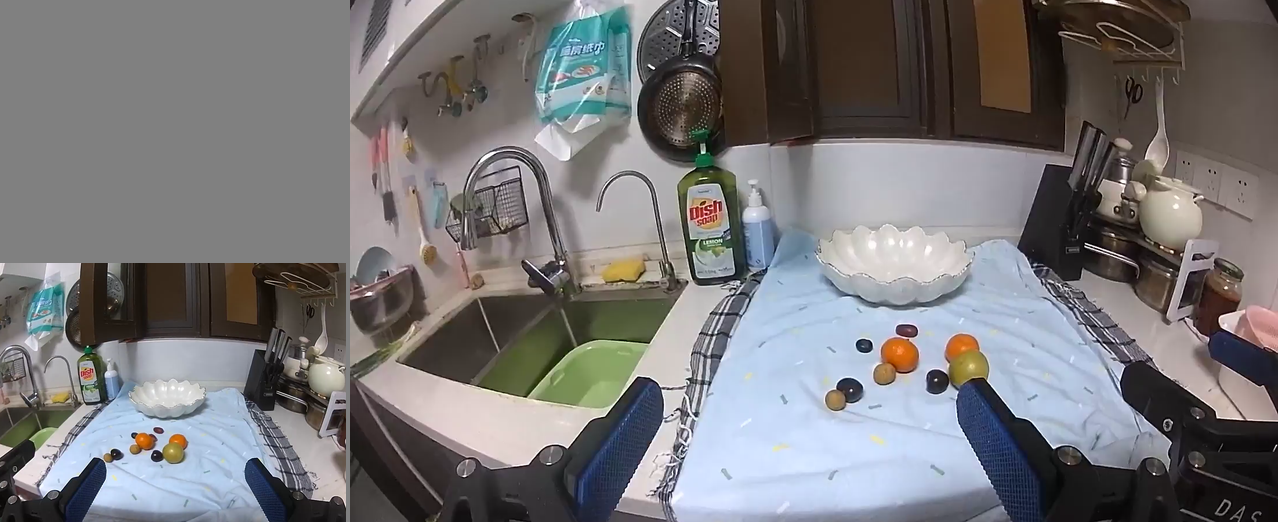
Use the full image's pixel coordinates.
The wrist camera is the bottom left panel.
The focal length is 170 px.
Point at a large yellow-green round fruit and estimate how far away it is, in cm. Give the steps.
Pixel: (173, 453)
Edges: (162, 453), (183, 453)
Span in the image = 183 - 162 = 21 px
Physical span ~ 4.8 cm
Depth = focal length * physical span / span in the image = 170 * 4.8 / 21 = 38.9 cm
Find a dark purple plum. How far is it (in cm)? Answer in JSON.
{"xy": [117, 454], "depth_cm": 38.5}
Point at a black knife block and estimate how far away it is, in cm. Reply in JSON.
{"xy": [265, 381], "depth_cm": 58.0}
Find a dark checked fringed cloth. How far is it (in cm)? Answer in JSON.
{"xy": [281, 438], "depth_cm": 44.3}
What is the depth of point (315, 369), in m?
0.423
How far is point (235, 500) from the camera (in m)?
0.259
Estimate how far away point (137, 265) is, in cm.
54.1
